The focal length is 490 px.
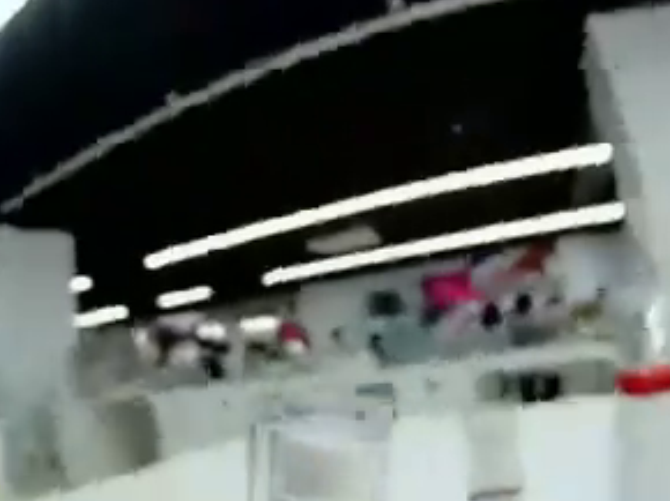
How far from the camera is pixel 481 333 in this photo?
4.143 m

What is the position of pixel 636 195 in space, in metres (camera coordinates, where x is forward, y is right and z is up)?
(2.349, 1.659, 0.365)

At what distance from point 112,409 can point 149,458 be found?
434mm

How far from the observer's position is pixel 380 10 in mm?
2588

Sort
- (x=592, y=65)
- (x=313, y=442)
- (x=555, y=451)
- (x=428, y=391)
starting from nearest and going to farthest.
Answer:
(x=313, y=442) → (x=555, y=451) → (x=428, y=391) → (x=592, y=65)

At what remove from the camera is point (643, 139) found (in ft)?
7.331

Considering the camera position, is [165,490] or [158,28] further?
[158,28]

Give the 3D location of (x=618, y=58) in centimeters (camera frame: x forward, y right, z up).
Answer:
(233.5, 160.6, 115.9)

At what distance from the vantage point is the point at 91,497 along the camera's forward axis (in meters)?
0.517

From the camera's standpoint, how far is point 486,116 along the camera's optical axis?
3.791m

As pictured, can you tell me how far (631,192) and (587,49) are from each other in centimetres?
94.7

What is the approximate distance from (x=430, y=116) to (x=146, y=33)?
2.195 m

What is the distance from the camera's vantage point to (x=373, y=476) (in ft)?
0.296

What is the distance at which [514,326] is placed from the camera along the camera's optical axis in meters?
4.039

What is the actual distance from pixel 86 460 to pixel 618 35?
4.346 m

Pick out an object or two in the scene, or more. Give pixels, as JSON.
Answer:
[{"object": "red band", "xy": [648, 382]}]

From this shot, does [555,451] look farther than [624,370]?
Yes

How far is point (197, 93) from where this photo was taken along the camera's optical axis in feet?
9.752
